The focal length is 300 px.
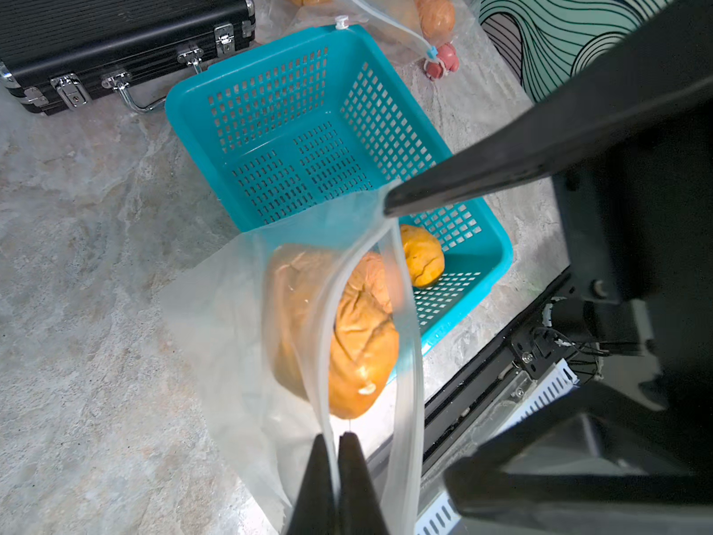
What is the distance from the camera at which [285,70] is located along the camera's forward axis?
358mm

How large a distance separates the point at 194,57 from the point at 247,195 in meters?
0.19

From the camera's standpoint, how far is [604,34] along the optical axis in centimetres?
53.9

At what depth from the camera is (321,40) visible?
14.14 inches

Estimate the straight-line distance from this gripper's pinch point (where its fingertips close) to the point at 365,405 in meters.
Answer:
0.02

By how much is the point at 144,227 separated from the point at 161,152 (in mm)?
98

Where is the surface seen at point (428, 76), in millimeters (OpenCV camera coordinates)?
(125, -317, 550)

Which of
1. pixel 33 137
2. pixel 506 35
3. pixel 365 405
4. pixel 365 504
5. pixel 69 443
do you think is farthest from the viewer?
pixel 506 35

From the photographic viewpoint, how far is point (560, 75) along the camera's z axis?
0.61 m

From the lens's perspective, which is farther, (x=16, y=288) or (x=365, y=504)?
(x=16, y=288)

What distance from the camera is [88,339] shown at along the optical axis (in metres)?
0.31

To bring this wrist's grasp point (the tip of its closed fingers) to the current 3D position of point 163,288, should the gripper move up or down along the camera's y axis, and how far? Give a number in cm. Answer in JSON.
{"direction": "up", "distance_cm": 2.9}

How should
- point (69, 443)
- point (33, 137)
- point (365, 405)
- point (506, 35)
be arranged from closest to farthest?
point (365, 405) < point (69, 443) < point (33, 137) < point (506, 35)

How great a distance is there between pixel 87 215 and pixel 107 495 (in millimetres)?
289

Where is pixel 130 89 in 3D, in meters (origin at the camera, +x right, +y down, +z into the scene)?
(-0.300, -0.220, 0.376)

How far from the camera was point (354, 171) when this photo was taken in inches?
18.01

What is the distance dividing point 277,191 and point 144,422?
12.04 inches

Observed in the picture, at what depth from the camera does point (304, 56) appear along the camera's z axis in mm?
361

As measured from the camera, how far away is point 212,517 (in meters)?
0.31

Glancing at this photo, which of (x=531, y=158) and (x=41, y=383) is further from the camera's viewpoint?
(x=41, y=383)

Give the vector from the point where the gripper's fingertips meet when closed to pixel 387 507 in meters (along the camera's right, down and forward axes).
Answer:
(0.019, 0.032, 0.018)

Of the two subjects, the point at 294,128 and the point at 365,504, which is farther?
the point at 294,128

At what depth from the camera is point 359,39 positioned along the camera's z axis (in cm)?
37.3

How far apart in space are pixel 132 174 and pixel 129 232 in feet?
0.23

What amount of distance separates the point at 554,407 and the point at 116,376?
394 mm

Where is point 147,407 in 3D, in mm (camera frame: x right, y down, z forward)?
(-233, 145, 311)

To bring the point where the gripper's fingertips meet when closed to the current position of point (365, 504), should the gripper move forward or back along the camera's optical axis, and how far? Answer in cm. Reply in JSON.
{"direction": "back", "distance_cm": 2.8}
